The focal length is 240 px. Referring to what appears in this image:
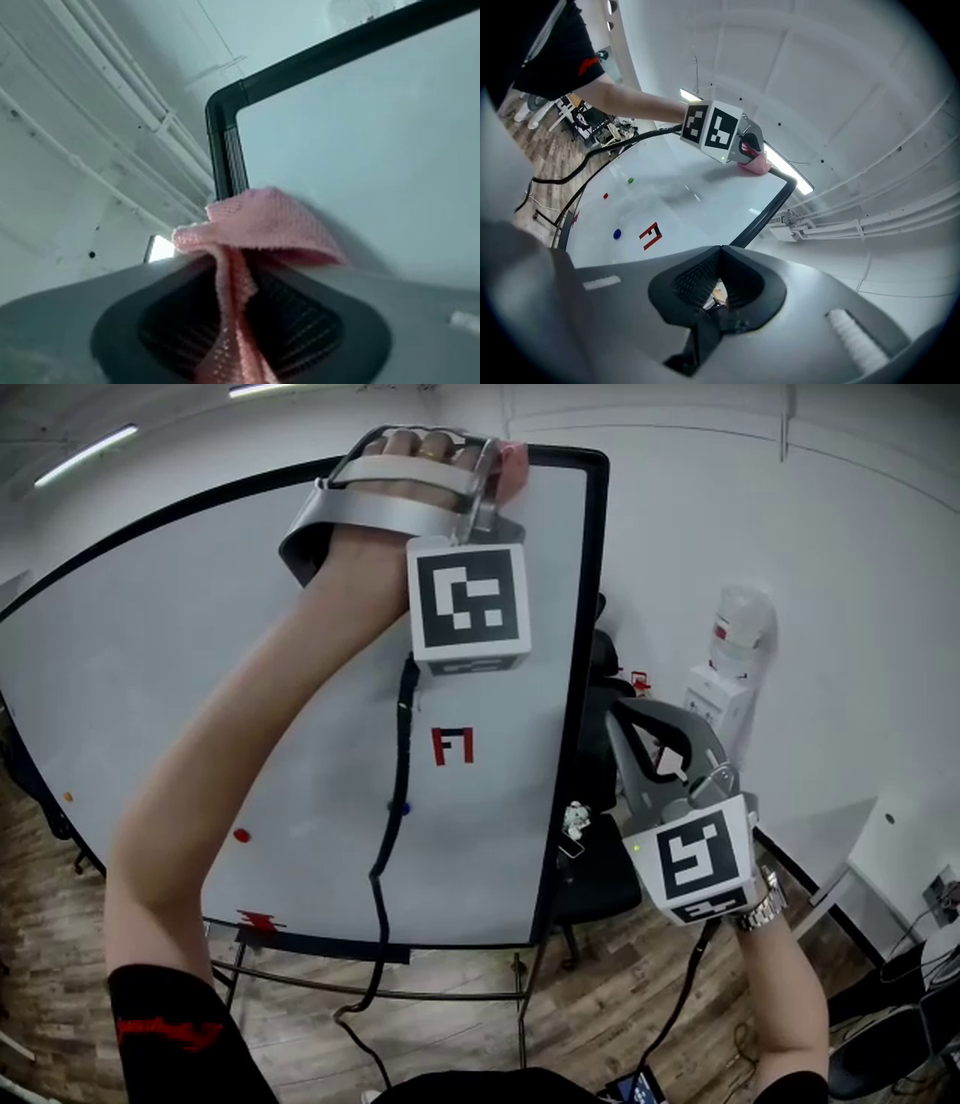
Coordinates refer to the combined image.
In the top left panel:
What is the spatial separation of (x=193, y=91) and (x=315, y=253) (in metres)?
2.160

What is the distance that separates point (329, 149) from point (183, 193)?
2432 mm

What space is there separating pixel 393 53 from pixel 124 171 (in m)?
2.419

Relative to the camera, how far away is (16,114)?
1.296 m

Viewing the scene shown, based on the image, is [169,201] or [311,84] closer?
[311,84]

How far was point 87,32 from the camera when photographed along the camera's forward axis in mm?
1105

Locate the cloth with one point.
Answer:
(258, 238)

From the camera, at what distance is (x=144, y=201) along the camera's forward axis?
2.382 m

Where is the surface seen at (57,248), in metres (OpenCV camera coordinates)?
(-1.335, 0.496, 1.547)

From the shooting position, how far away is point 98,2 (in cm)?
124.5

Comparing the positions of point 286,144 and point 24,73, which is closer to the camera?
point 286,144

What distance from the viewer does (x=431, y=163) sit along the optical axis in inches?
4.21

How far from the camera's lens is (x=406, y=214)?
0.112 metres

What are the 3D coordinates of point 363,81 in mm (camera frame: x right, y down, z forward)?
(69, -57, 113)

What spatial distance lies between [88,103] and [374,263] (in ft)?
6.954

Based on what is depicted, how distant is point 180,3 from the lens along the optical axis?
1351mm

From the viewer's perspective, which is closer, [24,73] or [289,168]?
[289,168]

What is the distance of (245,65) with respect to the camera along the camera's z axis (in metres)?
1.773
